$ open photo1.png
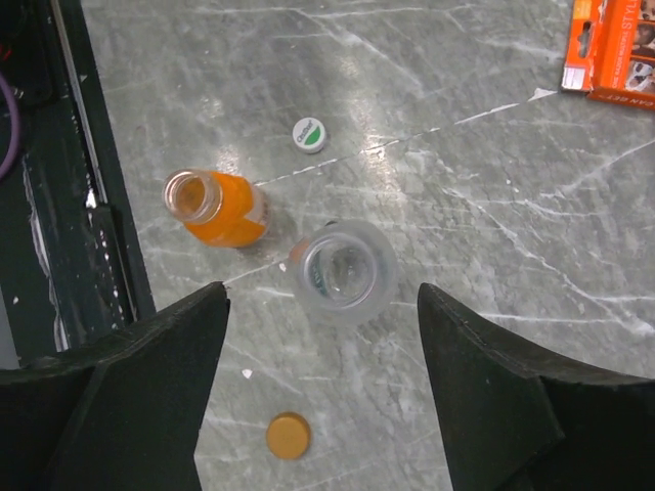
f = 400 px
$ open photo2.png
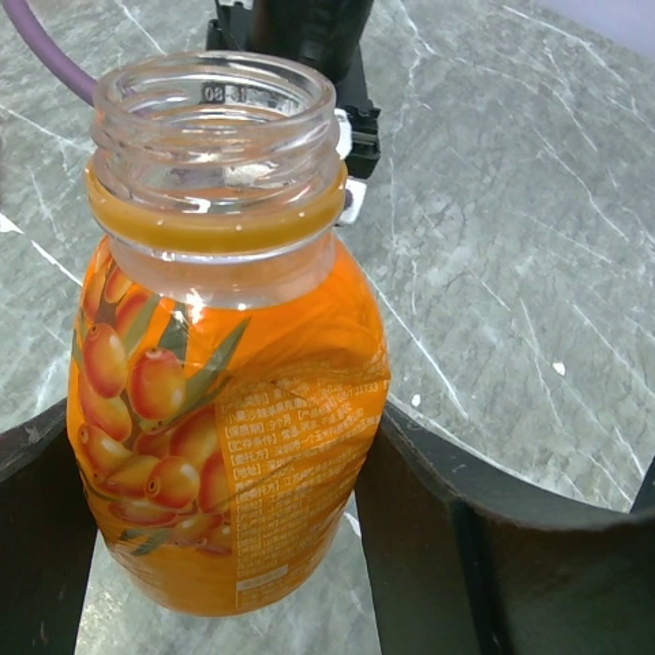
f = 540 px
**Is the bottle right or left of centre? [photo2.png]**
left

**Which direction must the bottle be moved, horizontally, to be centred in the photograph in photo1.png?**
right

